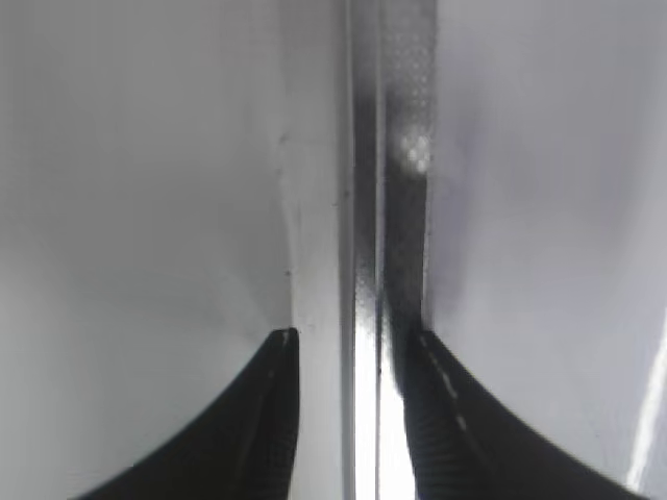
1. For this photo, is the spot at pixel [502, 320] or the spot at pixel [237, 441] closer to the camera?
Looks like the spot at pixel [237, 441].
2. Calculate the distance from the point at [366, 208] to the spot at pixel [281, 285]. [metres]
Roughly 0.028 metres in a straight line.
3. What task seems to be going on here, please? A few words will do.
Unclear; possibly reaching towards a metallic strip.
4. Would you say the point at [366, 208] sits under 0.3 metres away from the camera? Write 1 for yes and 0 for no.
1
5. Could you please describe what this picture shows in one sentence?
A blurry close-up shows two dark gripper fingers in front of pale grey, smooth surfaces, with a shiny metallic vertical strip running between them.
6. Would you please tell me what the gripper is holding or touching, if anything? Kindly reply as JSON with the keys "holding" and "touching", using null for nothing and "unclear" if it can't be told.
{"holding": "unclear", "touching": "unclear"}
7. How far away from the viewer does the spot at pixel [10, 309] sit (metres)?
Its depth is about 0.125 metres.
